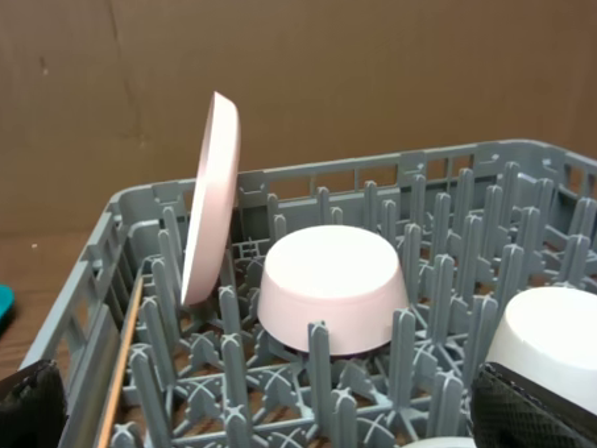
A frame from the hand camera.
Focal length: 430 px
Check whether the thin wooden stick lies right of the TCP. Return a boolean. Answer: false
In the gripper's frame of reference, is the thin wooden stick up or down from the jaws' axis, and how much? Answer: 16.7 centimetres down
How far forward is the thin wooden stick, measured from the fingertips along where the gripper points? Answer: about 15.9 centimetres
